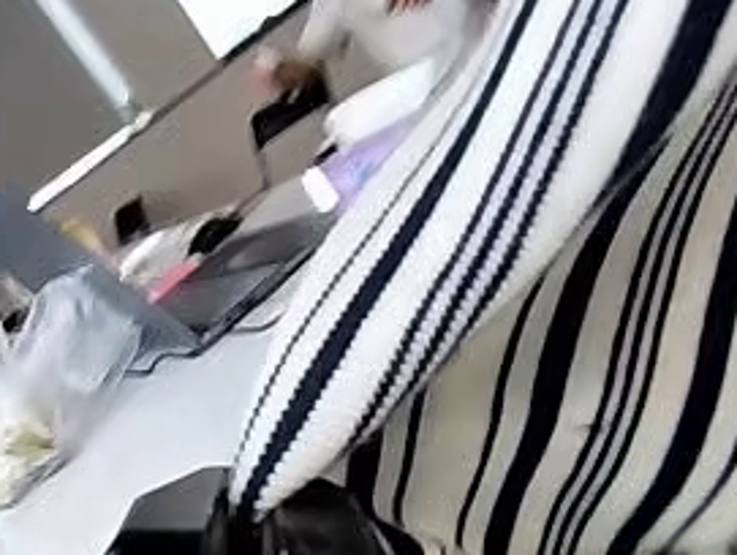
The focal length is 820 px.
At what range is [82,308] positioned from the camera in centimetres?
80.9

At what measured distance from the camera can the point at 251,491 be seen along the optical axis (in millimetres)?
80

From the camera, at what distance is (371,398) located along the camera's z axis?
0.276 ft

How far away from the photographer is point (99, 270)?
0.780 metres

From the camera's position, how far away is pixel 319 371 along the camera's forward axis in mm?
84

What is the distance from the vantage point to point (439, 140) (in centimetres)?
9.3
